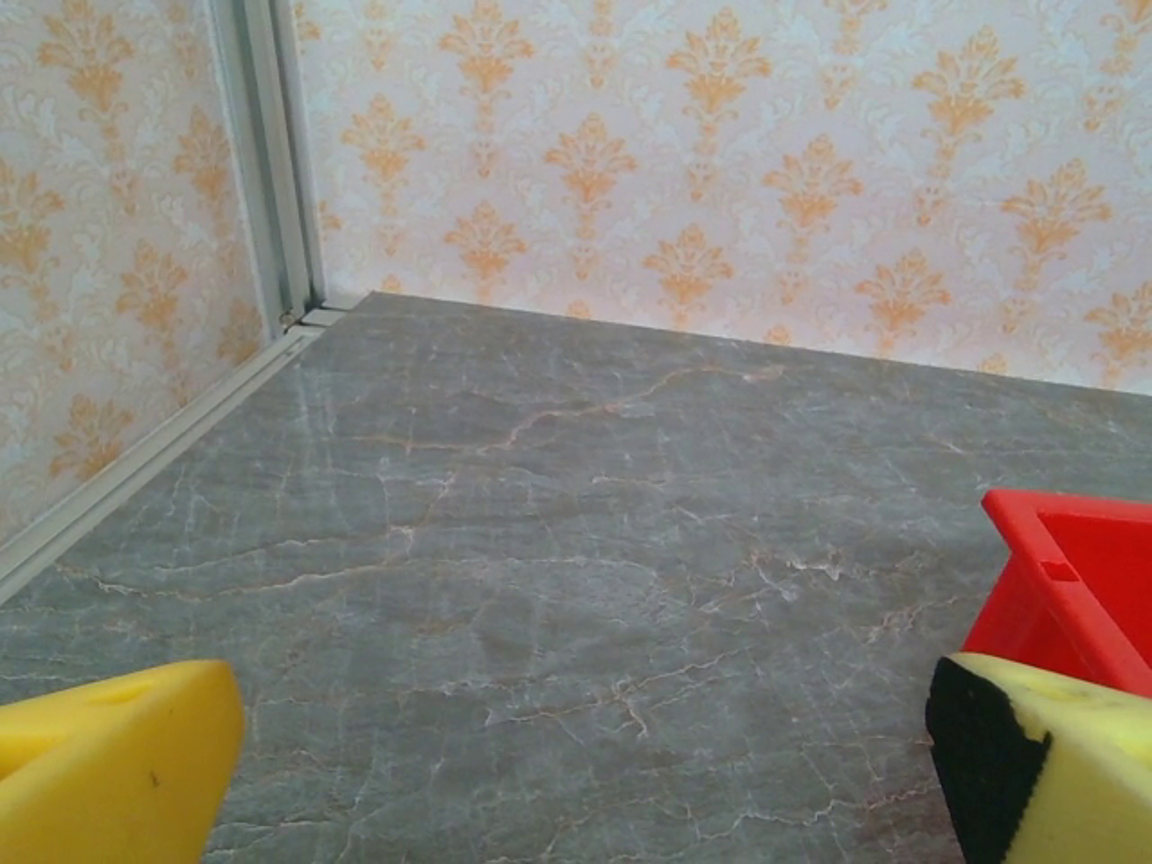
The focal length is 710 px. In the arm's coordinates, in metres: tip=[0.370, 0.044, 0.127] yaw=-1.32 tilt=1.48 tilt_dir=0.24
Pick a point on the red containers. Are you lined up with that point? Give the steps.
Red containers: pixel (1075, 584)
Where the gripper would land if lowered straight down: below the image
Gap right in the image: about 0.125 m
Gap up in the image: about 0.069 m
Image right, in the arm's axes = (cos(yaw), sin(yaw)) = (cos(-1.32), sin(-1.32)) = (0.248, -0.969)
Image up, in the arm's axes = (-sin(yaw), cos(yaw)) = (0.969, 0.248)
Move = gap right * image right + gap up * image up = 0.125 * (0.248, -0.969) + 0.069 * (0.969, 0.248) = (0.098, -0.104) m
New position = tip + move = (0.370, 0.044) + (0.098, -0.104) = (0.468, -0.060) m
Length of the move = sqrt(0.098^2 + (-0.104)^2) = 0.143 m
Lined up (within 0.02 m)? 0.143 >= 0.02, so no
